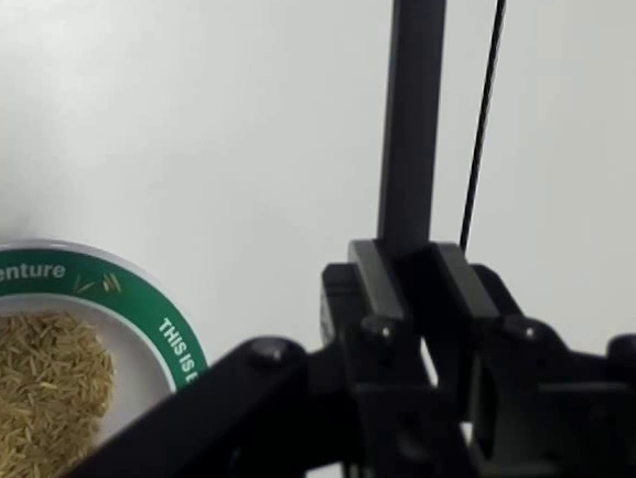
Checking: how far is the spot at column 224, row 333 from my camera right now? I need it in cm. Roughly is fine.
About 39 centimetres.
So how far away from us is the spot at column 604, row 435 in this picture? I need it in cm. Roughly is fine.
About 10 centimetres.
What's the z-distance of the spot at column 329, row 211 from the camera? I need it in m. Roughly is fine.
About 0.41 metres.
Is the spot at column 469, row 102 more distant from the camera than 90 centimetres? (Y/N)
N.
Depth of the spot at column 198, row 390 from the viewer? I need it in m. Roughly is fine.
About 0.11 metres.
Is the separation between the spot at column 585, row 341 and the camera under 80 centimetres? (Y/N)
Y.
